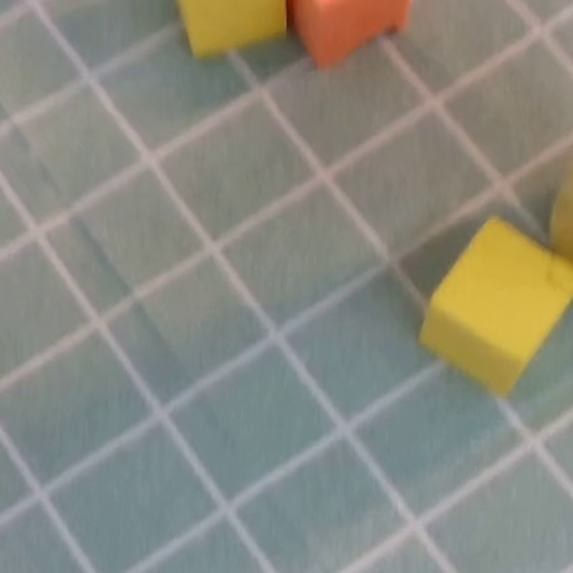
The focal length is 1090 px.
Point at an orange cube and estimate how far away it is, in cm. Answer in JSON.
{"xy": [334, 20], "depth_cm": 37.3}
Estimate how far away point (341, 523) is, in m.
0.354
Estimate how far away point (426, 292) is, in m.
0.373
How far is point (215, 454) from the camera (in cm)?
36.1
